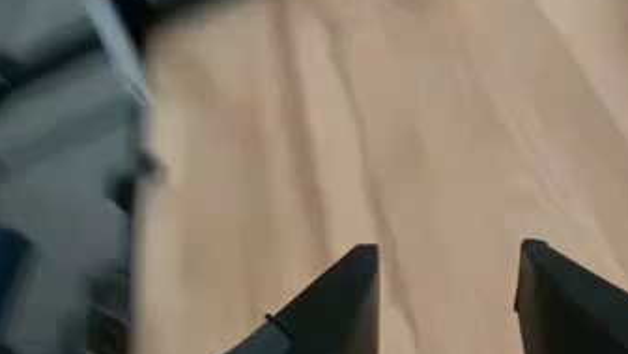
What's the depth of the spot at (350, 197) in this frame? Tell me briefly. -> The depth is 19.3 inches.
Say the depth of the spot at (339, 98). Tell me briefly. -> The spot at (339, 98) sits about 22.1 inches away.
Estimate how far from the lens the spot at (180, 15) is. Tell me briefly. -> The camera is 30.0 inches from the spot at (180, 15).
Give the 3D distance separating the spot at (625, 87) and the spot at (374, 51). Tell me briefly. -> About 9.2 inches.
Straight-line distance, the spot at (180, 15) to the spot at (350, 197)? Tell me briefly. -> It comes to 15.6 inches.
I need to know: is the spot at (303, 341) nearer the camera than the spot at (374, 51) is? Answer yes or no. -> Yes
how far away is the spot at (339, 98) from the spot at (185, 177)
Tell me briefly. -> Approximately 6.4 inches.
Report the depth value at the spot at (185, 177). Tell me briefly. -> 23.2 inches or so.
